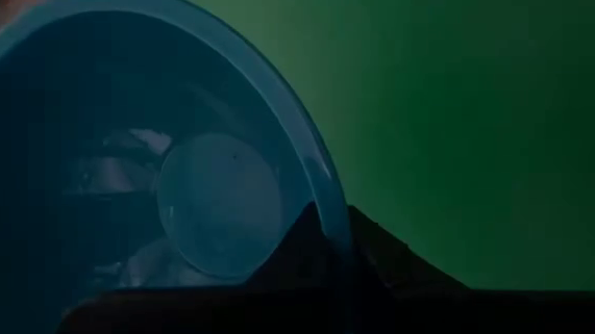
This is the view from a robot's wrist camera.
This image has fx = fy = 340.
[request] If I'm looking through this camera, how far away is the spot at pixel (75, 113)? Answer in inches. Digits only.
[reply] 5.5
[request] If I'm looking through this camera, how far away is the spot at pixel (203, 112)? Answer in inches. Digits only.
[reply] 5.4
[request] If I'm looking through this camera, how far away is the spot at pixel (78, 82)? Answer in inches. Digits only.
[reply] 5.1
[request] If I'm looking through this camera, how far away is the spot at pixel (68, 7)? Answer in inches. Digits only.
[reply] 3.9
